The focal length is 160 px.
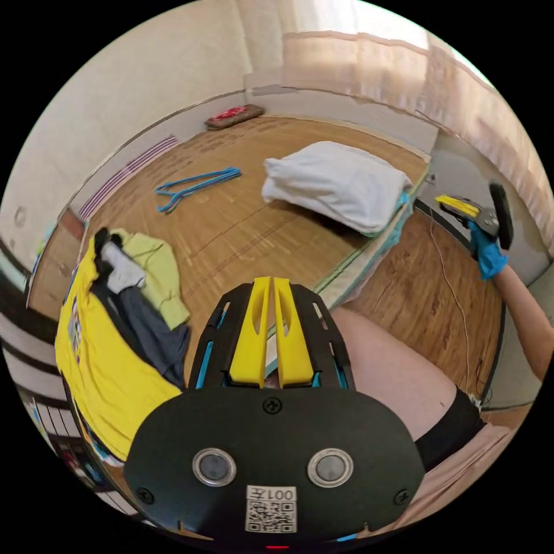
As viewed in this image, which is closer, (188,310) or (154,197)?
(188,310)

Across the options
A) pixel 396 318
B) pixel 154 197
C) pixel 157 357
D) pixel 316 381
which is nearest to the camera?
pixel 316 381

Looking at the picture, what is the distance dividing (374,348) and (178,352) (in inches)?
13.53

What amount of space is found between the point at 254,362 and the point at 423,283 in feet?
3.904

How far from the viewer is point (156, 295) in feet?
1.010

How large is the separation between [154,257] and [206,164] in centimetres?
59.8

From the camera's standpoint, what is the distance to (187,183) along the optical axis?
0.574 m

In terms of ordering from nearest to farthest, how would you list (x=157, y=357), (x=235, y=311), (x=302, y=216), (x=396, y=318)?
(x=235, y=311) < (x=157, y=357) < (x=302, y=216) < (x=396, y=318)

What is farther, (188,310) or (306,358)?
(188,310)

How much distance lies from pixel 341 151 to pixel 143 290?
63.0 centimetres

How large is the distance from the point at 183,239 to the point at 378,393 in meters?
0.550

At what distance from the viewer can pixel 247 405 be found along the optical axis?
0.046 m

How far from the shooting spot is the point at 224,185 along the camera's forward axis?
515 mm

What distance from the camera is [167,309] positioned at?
0.923 feet

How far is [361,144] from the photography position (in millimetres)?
606

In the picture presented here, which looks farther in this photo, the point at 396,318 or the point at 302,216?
the point at 396,318

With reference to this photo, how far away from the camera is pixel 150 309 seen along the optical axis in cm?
29.5

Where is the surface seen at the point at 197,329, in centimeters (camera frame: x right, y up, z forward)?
(-15.9, -9.5, 28.3)

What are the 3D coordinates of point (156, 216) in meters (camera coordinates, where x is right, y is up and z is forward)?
(-0.484, 0.252, 0.501)

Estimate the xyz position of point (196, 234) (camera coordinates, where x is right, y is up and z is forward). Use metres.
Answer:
(-0.230, 0.131, 0.409)

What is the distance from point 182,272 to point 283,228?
268 millimetres

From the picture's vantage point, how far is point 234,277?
0.327 m

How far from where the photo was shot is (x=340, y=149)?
327mm
